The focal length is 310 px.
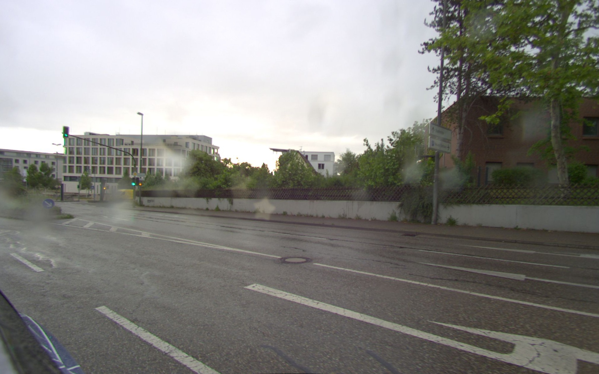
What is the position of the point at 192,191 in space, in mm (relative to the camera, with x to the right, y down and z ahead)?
(-9014, 487, 27243)

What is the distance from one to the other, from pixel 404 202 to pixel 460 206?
2.32 meters

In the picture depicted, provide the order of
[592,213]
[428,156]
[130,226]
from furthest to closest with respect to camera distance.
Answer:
[428,156] > [130,226] > [592,213]

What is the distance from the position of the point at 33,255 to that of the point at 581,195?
1637cm

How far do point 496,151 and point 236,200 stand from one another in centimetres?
2090

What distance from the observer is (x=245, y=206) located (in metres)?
21.9

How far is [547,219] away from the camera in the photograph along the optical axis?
10.9m

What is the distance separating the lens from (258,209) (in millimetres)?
21030

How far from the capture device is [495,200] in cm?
1268

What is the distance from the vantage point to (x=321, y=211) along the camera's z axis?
57.1 ft

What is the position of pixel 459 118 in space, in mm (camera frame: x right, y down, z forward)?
(11389, -4569, 21573)

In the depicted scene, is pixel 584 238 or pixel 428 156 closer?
pixel 584 238

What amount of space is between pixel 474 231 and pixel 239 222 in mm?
11153

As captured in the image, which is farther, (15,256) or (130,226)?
(130,226)

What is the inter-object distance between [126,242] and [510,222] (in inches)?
529

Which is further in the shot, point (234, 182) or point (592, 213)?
point (234, 182)

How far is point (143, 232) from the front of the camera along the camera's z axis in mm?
12563

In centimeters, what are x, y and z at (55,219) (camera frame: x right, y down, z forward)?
(-1348, 182, 1753)

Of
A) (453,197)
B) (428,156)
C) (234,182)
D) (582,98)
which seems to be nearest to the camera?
(453,197)

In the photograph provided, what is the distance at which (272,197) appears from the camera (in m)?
20.2

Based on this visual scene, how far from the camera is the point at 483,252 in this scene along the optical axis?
1214 cm

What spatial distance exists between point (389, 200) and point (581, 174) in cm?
952

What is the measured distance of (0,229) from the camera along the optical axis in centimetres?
1391
